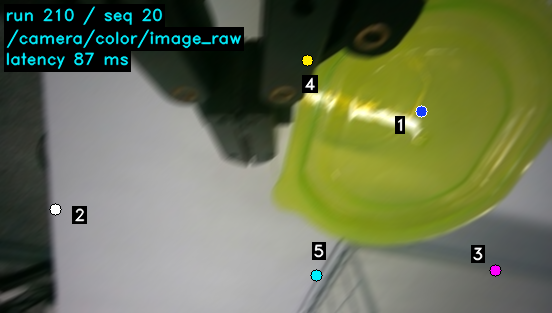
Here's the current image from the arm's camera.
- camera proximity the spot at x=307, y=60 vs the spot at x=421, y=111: the spot at x=307, y=60
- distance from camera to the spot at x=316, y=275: 0.233 metres
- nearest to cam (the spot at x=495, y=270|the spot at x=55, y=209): the spot at x=55, y=209
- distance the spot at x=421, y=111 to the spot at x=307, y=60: 0.126 metres
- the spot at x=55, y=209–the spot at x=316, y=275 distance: 0.198 metres
